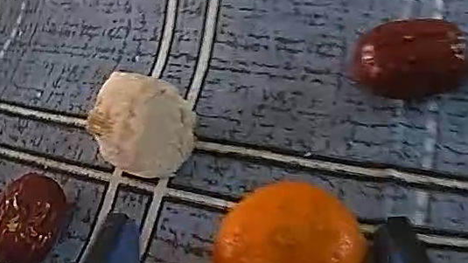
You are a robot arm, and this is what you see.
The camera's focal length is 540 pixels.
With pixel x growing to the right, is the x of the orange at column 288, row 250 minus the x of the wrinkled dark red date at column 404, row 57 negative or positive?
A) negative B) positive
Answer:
A
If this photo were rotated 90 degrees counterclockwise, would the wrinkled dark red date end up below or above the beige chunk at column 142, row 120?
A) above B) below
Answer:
A
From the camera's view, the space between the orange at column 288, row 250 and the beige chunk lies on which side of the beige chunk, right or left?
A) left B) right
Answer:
B
